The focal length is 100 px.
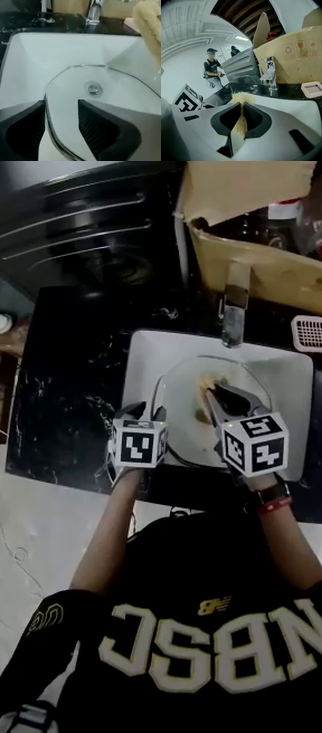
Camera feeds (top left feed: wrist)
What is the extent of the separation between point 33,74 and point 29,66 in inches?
0.92

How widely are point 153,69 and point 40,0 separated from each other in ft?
1.657

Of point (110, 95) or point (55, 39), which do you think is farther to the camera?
point (110, 95)

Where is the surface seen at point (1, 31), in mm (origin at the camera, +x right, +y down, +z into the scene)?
(-161, -93, 162)

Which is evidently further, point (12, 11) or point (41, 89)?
point (12, 11)

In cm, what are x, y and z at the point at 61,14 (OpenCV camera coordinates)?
(-5.5, -20.2, 27.6)

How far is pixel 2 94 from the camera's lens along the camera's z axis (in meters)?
0.126

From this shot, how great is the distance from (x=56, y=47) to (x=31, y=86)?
12.4 centimetres

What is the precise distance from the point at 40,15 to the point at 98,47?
0.664 ft

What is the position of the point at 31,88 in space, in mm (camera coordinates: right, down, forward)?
(-102, 22, 213)

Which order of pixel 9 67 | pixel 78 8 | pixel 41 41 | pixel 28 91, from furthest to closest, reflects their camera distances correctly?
pixel 78 8, pixel 41 41, pixel 28 91, pixel 9 67

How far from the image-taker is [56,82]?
0.293 metres

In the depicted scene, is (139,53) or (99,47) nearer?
(99,47)

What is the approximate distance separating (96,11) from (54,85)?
9.47 inches

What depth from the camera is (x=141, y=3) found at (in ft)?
0.294

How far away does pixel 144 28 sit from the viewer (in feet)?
0.348

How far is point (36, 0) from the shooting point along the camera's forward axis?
31.5 cm

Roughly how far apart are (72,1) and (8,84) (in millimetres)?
308

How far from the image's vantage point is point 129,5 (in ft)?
1.065

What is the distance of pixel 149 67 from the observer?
348mm

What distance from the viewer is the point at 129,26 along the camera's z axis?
0.339 metres

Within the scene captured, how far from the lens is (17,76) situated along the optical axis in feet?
0.587

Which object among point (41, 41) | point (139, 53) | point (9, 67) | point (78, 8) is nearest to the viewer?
point (9, 67)
